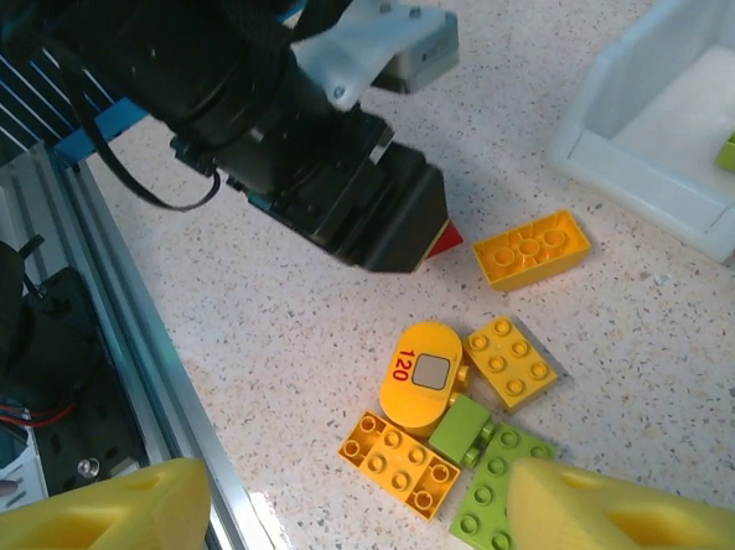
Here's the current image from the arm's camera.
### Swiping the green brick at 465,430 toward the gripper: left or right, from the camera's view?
Left

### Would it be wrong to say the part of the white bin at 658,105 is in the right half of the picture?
No

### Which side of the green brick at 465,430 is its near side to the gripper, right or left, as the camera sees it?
Left

